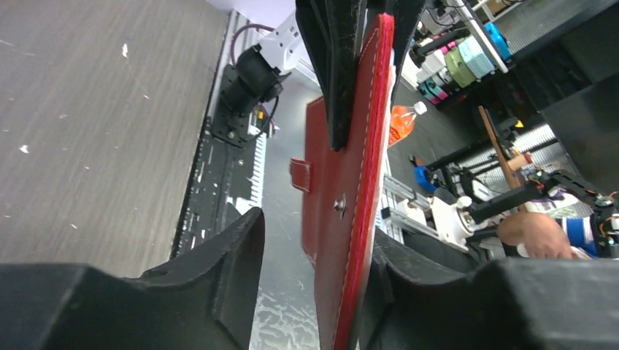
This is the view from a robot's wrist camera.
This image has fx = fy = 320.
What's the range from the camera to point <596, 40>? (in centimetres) Point <596, 40> sits about 389.9cm away.
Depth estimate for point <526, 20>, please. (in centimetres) It's roughly 427.5cm from the lens.
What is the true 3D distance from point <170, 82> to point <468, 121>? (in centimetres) 636.0cm
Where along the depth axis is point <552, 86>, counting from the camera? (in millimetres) Looks like 4238mm.
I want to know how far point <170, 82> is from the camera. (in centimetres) Approximately 55.0cm.
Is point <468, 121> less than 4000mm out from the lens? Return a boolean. false
